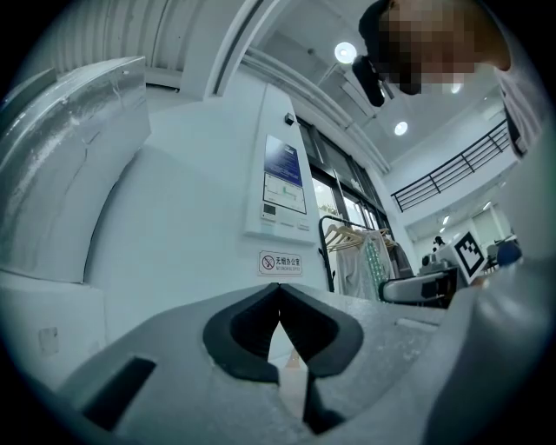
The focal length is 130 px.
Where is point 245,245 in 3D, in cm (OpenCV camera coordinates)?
(-14.5, 11.1, 55.9)

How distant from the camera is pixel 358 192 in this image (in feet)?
7.602

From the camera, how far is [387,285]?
4.76 inches

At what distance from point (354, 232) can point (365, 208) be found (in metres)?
1.942

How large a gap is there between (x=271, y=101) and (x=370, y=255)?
2.131 m

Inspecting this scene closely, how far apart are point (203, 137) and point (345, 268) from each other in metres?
1.378

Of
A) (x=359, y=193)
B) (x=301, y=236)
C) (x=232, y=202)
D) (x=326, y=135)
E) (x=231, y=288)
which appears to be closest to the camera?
(x=231, y=288)

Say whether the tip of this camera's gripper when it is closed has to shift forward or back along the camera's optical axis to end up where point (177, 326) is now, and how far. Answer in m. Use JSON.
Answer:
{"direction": "back", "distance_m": 0.068}

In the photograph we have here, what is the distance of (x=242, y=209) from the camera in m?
0.618

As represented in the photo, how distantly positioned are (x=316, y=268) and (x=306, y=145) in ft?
7.769

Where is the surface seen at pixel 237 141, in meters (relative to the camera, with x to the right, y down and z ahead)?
(-0.274, -0.529, 0.780)

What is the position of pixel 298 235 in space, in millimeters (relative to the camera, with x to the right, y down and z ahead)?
(105, 79, 684)

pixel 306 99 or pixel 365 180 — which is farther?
pixel 365 180

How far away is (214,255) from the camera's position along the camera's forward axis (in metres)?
0.473

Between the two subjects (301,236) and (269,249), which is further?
(301,236)

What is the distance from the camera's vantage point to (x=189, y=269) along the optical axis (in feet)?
1.320

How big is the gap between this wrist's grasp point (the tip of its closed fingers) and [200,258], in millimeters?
455

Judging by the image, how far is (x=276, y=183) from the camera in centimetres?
75.7

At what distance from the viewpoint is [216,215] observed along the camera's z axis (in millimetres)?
537

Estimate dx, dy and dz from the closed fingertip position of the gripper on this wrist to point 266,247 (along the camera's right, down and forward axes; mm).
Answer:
(-66, 75, 499)

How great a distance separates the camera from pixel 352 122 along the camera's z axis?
2883 mm

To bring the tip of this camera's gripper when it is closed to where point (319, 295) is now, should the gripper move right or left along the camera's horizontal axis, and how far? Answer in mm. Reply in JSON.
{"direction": "right", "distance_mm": 20}

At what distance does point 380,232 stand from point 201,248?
3.722ft

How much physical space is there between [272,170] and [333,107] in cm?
340.8

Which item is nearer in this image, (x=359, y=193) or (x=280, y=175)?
(x=280, y=175)

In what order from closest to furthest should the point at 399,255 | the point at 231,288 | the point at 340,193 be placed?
the point at 231,288 < the point at 399,255 < the point at 340,193

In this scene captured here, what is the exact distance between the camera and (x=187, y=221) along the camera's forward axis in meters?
0.460
